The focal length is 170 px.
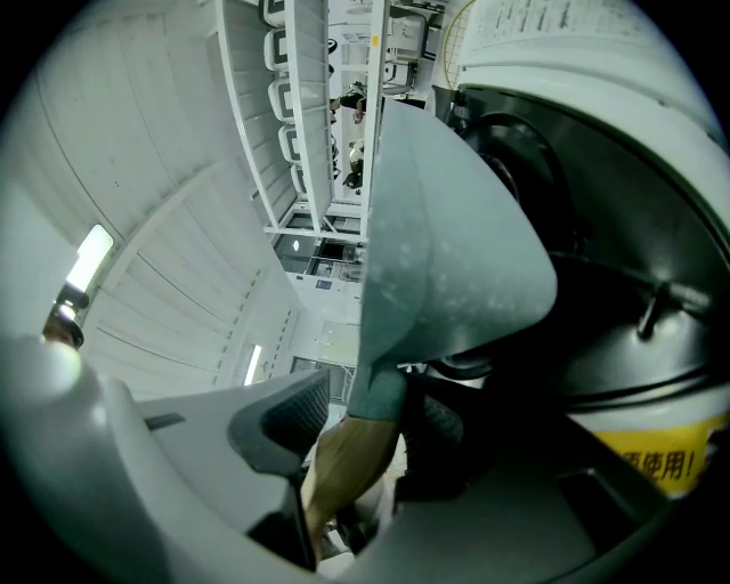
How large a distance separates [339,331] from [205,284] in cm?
326.4

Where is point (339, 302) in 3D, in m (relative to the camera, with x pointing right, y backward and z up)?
(-0.709, -4.781, -0.335)

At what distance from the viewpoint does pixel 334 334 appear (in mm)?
4438

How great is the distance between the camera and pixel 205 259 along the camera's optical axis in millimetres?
1650

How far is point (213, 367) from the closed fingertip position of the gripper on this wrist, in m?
2.94

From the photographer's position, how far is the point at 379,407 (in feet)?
0.23

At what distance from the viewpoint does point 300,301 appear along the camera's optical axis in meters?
4.65

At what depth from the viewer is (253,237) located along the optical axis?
8.079 feet

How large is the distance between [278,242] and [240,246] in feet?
12.88

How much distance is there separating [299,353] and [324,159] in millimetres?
4336

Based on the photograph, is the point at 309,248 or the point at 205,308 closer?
the point at 205,308

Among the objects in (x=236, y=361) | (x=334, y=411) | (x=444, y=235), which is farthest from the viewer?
(x=334, y=411)

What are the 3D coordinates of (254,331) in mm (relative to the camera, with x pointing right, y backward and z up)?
(-2022, -2841, -747)

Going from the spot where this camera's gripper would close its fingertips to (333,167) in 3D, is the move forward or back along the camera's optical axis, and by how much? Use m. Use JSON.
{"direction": "forward", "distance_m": 1.366}

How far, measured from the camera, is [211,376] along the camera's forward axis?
5.933 feet

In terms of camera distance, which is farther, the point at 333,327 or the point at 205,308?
the point at 333,327

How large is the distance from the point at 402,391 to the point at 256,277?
3.36 metres

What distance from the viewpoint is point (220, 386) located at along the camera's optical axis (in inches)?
75.97

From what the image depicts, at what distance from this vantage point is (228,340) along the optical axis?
219.7 centimetres

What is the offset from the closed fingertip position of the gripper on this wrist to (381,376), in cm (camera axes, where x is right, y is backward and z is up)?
(1.5, 3.2, 1.3)

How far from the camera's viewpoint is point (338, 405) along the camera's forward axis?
12.848ft

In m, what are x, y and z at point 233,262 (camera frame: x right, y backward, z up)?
(-1.913, -2.155, 0.407)

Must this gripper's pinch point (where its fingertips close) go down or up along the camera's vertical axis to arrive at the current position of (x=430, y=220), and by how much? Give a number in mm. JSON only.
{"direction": "up", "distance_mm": 78}

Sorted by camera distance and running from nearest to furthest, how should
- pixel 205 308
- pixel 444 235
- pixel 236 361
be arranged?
pixel 444 235
pixel 205 308
pixel 236 361

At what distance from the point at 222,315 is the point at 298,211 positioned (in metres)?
5.15

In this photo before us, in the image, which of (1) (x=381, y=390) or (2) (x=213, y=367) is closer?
(1) (x=381, y=390)

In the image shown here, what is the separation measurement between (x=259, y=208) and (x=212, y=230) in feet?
10.61
